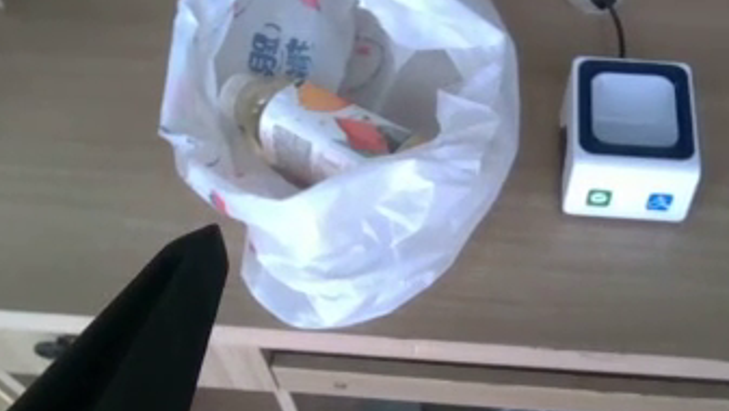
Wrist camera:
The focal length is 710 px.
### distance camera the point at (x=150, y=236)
around 56.1 centimeters

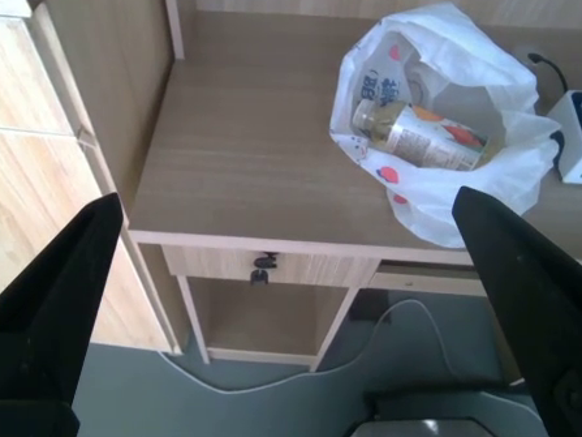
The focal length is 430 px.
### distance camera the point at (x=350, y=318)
around 122.6 centimeters

